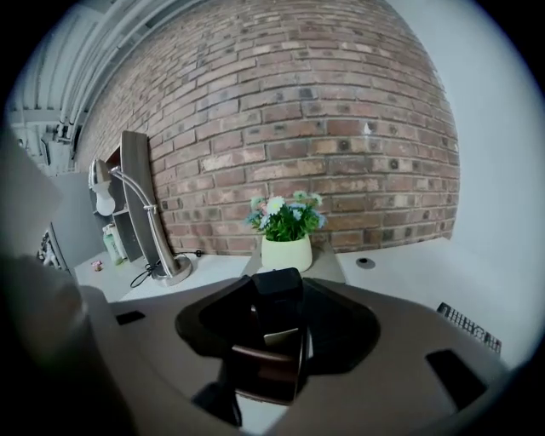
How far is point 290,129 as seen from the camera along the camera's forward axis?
1.091 ft

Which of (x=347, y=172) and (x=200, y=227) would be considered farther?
(x=200, y=227)

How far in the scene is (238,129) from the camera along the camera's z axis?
0.352 m

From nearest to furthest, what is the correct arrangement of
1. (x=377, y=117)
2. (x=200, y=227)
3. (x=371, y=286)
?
(x=371, y=286), (x=377, y=117), (x=200, y=227)

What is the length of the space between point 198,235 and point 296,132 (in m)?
0.519

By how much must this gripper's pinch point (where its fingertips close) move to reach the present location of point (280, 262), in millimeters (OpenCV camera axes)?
(19, 50, 174)

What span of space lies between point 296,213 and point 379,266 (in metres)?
0.308

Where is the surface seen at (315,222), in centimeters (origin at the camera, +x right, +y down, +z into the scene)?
(8.5, 1.2, 26.2)

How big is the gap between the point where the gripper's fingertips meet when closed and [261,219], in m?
0.179

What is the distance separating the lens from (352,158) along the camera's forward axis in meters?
0.329

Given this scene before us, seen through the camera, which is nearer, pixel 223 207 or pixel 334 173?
pixel 334 173

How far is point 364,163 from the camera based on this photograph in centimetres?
32.6

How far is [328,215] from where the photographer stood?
1.266 feet

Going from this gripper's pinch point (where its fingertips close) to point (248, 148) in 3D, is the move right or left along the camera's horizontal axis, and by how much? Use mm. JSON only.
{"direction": "left", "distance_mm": 76}

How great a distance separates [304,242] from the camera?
0.908 feet

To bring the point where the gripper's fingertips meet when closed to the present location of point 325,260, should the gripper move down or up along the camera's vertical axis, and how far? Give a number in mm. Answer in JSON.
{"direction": "down", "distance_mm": 60}

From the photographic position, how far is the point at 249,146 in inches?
14.28

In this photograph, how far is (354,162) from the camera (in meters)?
0.330

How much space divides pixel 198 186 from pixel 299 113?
0.414m

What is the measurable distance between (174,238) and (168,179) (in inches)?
10.81

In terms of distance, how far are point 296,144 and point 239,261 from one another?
426mm

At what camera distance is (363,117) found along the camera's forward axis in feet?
0.941

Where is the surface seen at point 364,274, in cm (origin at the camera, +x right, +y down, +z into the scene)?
(24.3, 15.7, 29.4)

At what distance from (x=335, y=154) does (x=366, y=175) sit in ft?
0.380

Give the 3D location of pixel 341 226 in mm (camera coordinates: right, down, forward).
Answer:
(213, 29, 388)

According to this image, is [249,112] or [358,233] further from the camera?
[358,233]

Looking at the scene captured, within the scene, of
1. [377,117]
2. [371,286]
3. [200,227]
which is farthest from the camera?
[200,227]
